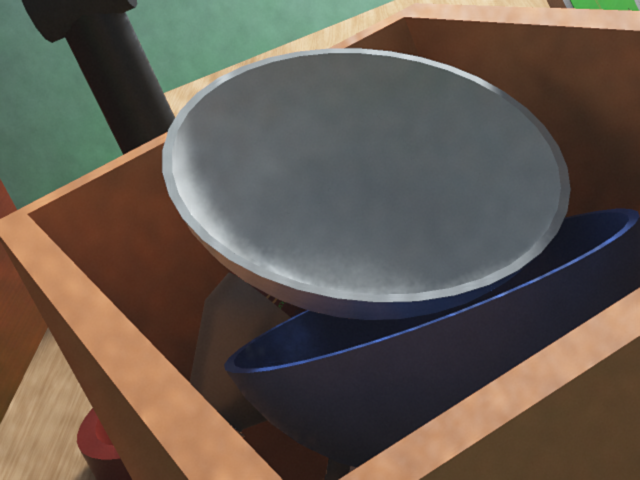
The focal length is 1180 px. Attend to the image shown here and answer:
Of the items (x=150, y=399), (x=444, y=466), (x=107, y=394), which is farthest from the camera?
(x=107, y=394)

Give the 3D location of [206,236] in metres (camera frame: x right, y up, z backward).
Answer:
(-0.033, 0.001, -0.340)

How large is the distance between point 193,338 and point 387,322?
11.0 centimetres

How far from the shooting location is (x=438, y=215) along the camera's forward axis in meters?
0.40

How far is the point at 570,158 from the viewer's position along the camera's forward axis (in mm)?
428

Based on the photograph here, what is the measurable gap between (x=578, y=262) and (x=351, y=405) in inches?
2.64

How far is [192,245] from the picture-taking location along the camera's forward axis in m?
0.47

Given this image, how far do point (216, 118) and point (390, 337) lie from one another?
0.460 ft

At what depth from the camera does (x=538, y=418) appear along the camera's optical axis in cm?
19.9

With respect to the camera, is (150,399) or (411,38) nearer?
(150,399)

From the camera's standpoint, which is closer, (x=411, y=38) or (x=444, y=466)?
(x=444, y=466)

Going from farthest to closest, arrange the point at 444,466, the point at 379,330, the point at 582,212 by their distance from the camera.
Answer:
1. the point at 582,212
2. the point at 379,330
3. the point at 444,466

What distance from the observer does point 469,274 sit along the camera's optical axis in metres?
0.37

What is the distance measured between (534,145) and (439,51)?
0.10m

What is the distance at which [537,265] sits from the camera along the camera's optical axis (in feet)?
1.27

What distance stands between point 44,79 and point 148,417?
3.16m

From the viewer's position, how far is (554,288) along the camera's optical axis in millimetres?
289

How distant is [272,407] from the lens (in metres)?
0.32

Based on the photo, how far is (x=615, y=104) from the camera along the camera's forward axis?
0.38 metres

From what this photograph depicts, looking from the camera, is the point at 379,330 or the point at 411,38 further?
the point at 411,38

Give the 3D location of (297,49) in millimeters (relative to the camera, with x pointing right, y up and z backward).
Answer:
(-25, 216, -1333)

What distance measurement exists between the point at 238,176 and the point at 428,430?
209mm

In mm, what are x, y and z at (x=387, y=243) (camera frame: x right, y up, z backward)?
(22, -1, -390)
